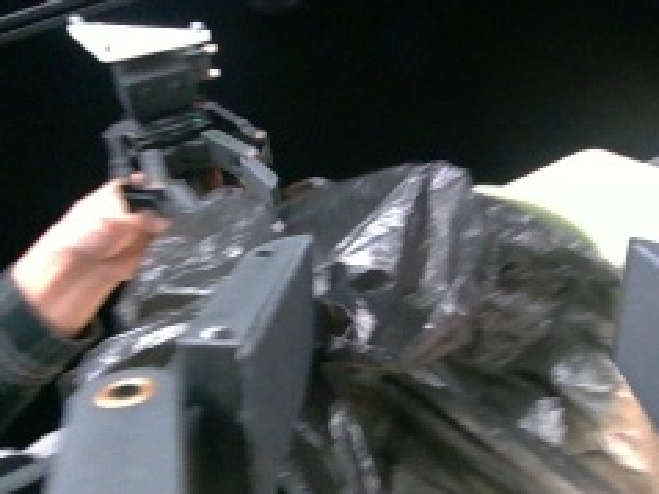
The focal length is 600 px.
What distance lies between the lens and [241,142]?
383mm

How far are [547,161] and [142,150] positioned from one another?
1239 millimetres

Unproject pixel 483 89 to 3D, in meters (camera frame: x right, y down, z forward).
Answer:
(0.347, -0.352, 1.304)

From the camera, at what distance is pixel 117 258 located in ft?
1.456

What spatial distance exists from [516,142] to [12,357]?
1.182 metres

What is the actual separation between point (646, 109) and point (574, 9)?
360mm

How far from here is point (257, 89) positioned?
1.167 metres

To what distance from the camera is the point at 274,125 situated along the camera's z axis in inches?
47.31

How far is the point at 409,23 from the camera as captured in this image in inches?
47.25

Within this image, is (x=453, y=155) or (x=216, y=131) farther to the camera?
(x=453, y=155)

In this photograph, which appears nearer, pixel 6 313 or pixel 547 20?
pixel 6 313

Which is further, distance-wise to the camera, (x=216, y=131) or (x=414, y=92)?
(x=414, y=92)

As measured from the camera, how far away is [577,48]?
133.6 centimetres

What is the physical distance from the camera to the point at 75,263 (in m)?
0.441

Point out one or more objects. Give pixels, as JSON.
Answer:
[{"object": "bag", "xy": [445, 266]}]

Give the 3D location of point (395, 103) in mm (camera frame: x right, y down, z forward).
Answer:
(142, -303, 1255)

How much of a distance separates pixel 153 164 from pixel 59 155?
93.9 centimetres

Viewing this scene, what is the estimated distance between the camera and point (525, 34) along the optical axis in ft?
4.216
